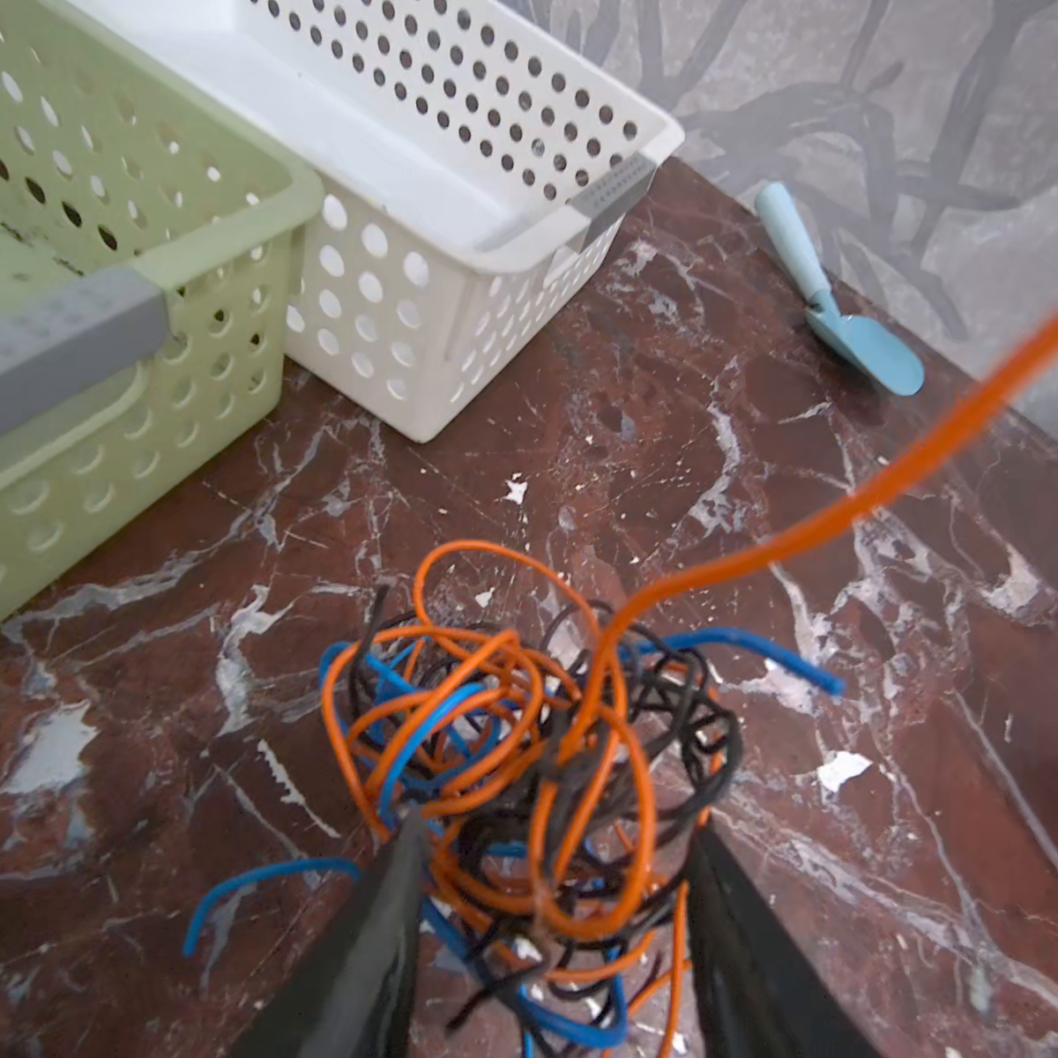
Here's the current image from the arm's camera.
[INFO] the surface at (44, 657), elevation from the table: 0 millimetres
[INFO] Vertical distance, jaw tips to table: 76 millimetres
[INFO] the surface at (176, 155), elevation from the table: 66 millimetres
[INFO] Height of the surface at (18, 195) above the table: 17 millimetres
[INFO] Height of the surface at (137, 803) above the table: 0 millimetres
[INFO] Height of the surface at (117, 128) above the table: 62 millimetres
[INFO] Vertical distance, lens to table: 176 millimetres
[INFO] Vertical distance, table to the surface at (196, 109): 82 millimetres
